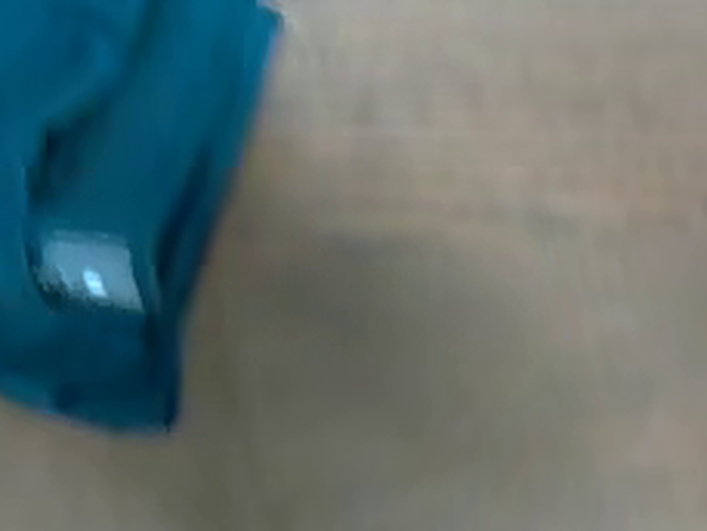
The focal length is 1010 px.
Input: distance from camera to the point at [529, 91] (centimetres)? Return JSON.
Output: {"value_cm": 47.7}
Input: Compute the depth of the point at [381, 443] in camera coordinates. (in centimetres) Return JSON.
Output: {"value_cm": 39.7}
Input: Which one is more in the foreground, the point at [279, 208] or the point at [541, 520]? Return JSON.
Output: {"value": "point at [541, 520]"}
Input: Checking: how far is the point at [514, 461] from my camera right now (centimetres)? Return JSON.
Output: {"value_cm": 39.5}
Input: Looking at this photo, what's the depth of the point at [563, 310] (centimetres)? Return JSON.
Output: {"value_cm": 42.6}
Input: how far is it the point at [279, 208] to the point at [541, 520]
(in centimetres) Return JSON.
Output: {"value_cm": 17.3}
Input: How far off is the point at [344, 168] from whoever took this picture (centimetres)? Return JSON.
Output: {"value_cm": 45.4}
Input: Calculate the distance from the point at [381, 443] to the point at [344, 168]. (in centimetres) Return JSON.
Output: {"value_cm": 12.9}
